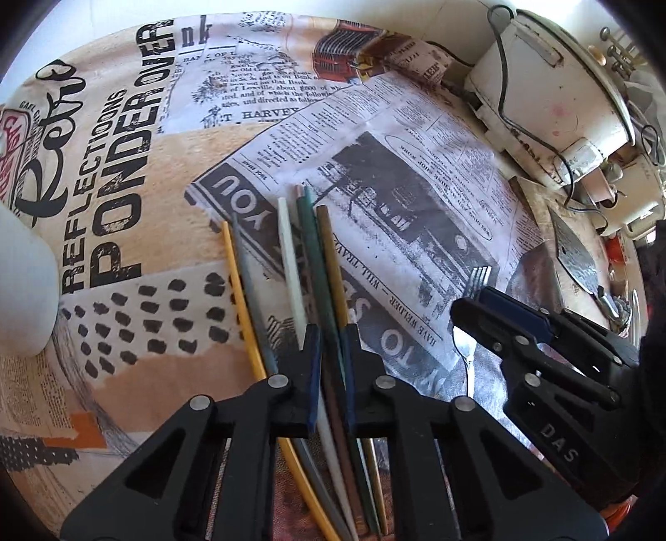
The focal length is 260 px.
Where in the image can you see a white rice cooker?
[550, 96]

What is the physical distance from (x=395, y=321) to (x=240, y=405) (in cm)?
11.0

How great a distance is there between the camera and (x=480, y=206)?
217 millimetres

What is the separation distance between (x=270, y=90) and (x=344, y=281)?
0.18 meters

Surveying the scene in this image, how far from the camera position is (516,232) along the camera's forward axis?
0.23m

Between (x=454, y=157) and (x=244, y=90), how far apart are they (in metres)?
0.21

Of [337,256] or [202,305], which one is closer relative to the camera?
[202,305]

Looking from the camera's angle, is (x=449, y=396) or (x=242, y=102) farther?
(x=242, y=102)

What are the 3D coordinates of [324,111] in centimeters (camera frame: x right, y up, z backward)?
(-0.8, 13.7, -19.3)

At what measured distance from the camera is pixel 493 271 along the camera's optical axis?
194 mm

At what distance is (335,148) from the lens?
181 millimetres

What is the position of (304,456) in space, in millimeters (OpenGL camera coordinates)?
(-15, -100, -108)

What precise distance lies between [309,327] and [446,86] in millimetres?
348

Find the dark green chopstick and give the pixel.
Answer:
(316, 250)

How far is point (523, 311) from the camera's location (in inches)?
4.77

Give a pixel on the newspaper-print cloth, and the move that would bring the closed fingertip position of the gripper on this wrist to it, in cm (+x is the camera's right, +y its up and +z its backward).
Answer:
(137, 137), offset (-15.3, 13.7, -0.6)

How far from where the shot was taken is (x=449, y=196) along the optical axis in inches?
8.00

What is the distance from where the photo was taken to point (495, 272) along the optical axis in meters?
0.20

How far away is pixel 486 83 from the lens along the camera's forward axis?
9.23 inches

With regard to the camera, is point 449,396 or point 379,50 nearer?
point 449,396
